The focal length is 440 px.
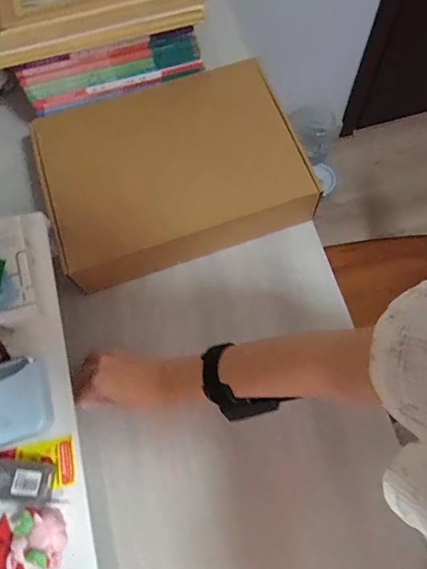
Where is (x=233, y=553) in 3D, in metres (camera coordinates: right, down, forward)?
(0.025, 0.326, 0.538)

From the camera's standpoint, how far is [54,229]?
590 millimetres

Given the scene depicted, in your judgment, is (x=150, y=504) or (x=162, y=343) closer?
(x=150, y=504)

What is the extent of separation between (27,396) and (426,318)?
15.76 inches

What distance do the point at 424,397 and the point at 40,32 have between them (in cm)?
61.7

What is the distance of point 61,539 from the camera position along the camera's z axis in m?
0.429

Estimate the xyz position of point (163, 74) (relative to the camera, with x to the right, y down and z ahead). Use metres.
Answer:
(-0.074, -0.315, 0.653)

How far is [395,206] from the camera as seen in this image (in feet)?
4.702

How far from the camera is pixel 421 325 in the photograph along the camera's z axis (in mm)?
281

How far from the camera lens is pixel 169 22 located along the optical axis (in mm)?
598

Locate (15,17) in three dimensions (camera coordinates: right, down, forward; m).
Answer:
(-0.249, -0.337, 0.555)

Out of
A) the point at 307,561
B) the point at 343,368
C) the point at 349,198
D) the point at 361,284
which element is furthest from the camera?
the point at 349,198

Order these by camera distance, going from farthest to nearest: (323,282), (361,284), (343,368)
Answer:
(361,284) > (323,282) > (343,368)

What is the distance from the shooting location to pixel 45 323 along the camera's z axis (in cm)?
50.2

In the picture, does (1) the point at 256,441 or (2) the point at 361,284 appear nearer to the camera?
(1) the point at 256,441

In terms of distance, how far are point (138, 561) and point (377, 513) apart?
294mm

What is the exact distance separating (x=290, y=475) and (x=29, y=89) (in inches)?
25.09

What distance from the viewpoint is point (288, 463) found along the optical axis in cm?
55.8

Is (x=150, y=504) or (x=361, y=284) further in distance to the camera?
(x=361, y=284)

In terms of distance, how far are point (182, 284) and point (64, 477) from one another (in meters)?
0.279

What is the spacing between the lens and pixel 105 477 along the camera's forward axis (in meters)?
0.555

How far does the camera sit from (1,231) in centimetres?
52.1

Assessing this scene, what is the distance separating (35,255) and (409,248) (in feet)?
2.632
